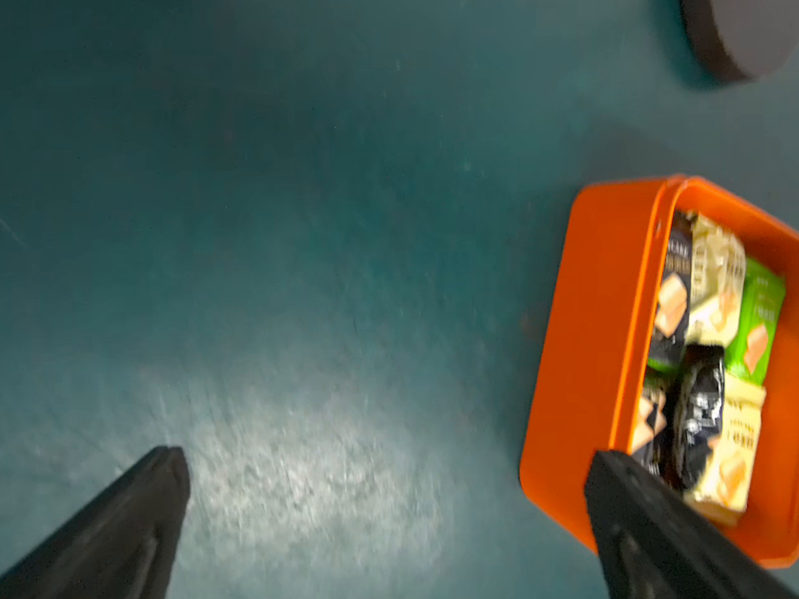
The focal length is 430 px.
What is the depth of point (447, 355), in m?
0.219
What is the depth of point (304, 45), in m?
0.186
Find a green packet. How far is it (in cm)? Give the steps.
Location: (746, 361)
Opposite edges: (743, 379), (767, 269)
Span in pixels = √((767 - 743)² + (379 - 269)²) = 113 px
Actual span ≈ 7.1 cm
Distance = focal length · actual span / span in pixels = 430 · 7.1 / 113 = 27.0 cm
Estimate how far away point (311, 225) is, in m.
0.189
